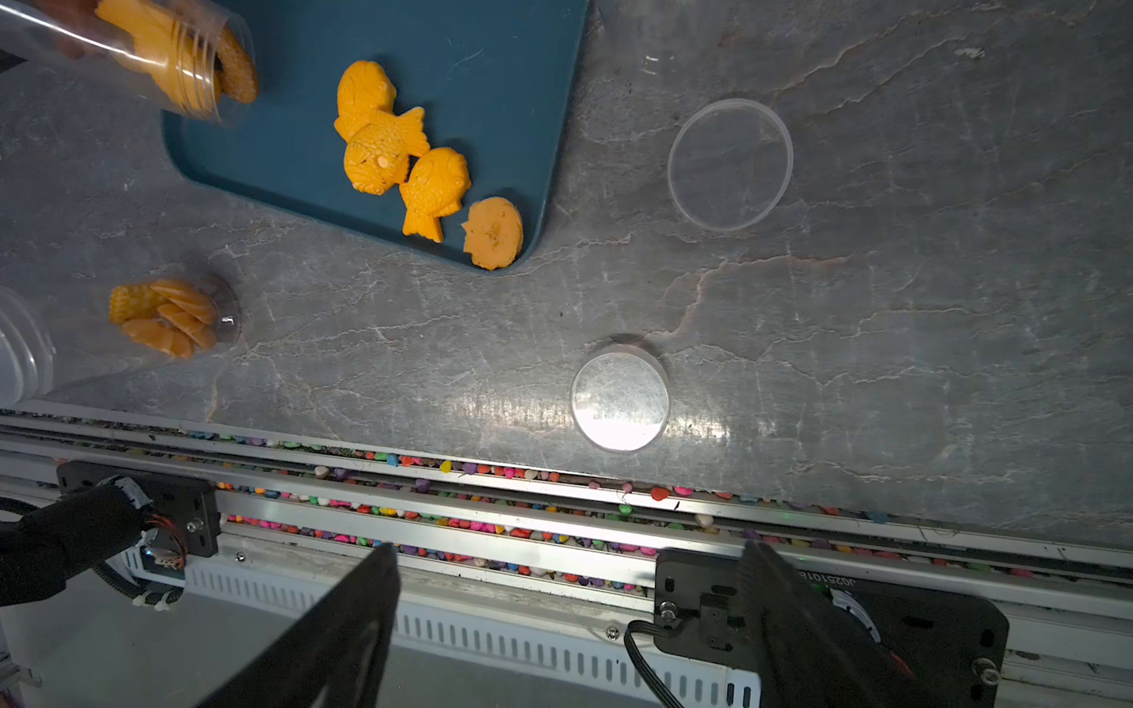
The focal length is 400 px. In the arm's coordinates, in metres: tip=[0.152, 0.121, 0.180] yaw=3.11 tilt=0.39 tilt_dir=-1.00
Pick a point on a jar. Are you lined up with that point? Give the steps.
Jar: at (171, 50)
Where the gripper would land: (631, 387)
Gap right in the picture ≈ -0.267 m
Gap up in the picture ≈ 0.186 m
Picture right, in the arm's axes = (cos(yaw), sin(yaw)) = (cos(3.11), sin(3.11)) = (-1.000, 0.032)
Picture up, in the arm's axes = (-sin(yaw), cos(yaw)) = (-0.032, -1.000)
Move = gap right × picture right + gap up × picture up = -0.267 × (-1.000, 0.032) + 0.186 × (-0.032, -1.000) = (0.261, -0.195) m
New position = tip + move = (0.152, 0.121) + (0.261, -0.195) = (0.413, -0.074) m
Length of the move = √(0.261² + (-0.195)²) = 0.326 m
Lined up (within 0.02 m)? 0.326 ≥ 0.02, so no
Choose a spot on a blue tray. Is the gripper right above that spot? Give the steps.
Blue tray: at (478, 62)
Where the gripper would land: (631, 387)
Gap right in the picture ≈ -0.101 m
Gap up in the picture ≈ 0.191 m
Picture right, in the arm's axes = (cos(yaw), sin(yaw)) = (cos(3.11), sin(3.11)) = (-1.000, 0.032)
Picture up, in the arm's axes = (-sin(yaw), cos(yaw)) = (-0.032, -1.000)
Move = gap right × picture right + gap up × picture up = -0.101 × (-1.000, 0.032) + 0.191 × (-0.032, -1.000) = (0.095, -0.194) m
New position = tip + move = (0.152, 0.121) + (0.095, -0.194) = (0.247, -0.073) m
Length of the move = √(0.095² + (-0.194)²) = 0.216 m
Lined up (within 0.02 m)? 0.216 ≥ 0.02, so no
